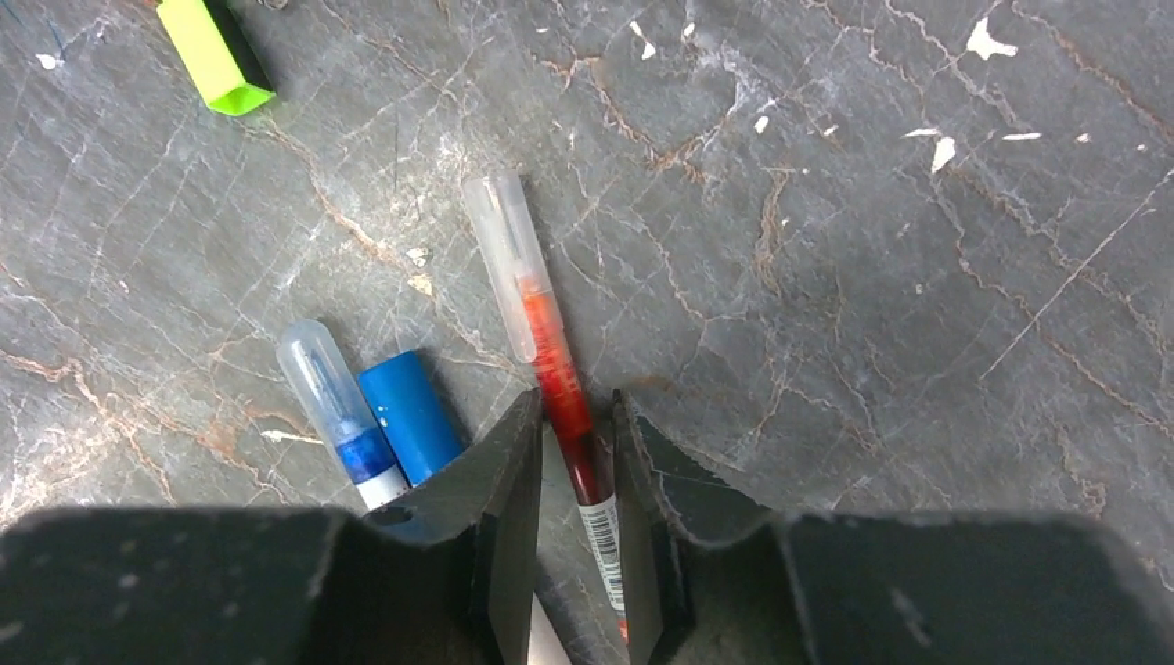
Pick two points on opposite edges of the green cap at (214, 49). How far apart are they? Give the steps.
Real size ≈ 1.6 cm
Edge pixels: (185, 66), (245, 33)
Size in pixels = √((245 - 185)² + (66 - 33)²) = 68 px
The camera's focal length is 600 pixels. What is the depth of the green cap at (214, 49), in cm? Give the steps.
Distance from the camera = focal length × real size / size in pixels = 600 × 1.6 / 68 = 14.1 cm
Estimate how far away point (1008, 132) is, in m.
0.135
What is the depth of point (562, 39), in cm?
14.0
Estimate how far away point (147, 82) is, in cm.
15.0
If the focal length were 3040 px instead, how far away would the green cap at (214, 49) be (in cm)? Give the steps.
Distance from the camera = focal length × real size / size in pixels = 3040 × 1.6 / 68 = 71.5 cm
